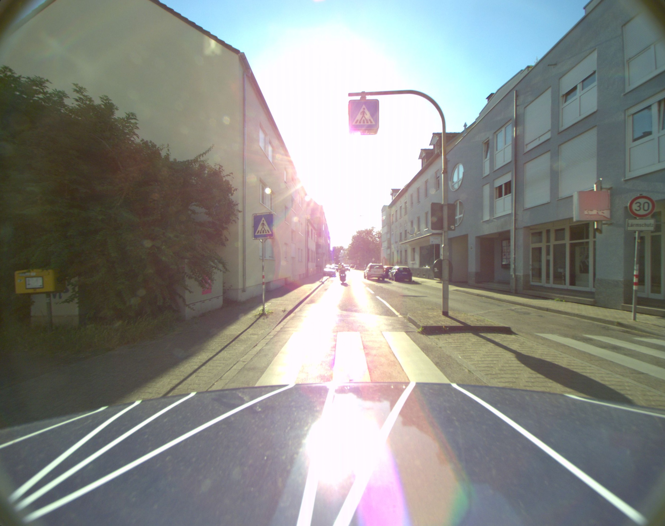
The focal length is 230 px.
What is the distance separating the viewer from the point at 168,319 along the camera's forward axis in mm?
5905

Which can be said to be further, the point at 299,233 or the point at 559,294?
the point at 299,233

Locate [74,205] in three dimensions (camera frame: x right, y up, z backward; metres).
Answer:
(-5.05, 1.18, -4.55)

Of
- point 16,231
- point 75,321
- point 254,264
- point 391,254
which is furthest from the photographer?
point 391,254

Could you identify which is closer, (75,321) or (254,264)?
(75,321)

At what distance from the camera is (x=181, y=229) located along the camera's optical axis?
6.43 meters

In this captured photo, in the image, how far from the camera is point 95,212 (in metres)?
5.13

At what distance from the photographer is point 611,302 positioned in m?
7.84

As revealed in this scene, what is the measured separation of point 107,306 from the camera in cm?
477

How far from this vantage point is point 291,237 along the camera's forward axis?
18917mm

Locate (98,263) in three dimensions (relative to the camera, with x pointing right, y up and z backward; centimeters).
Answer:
(-457, 5, -453)

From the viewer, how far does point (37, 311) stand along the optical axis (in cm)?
532

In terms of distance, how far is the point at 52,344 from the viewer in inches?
173

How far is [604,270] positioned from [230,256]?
44.0 feet

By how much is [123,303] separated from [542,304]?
16.9 m

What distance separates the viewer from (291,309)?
28.6ft

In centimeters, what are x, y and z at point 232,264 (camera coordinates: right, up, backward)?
(-394, 3, -906)

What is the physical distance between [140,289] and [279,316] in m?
3.63

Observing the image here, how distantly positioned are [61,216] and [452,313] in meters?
14.2

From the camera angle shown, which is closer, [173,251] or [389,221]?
[173,251]

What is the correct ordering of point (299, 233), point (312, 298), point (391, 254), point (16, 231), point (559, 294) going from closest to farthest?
point (16, 231) → point (312, 298) → point (559, 294) → point (299, 233) → point (391, 254)

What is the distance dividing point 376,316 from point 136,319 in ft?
28.5

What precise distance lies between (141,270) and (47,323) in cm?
286
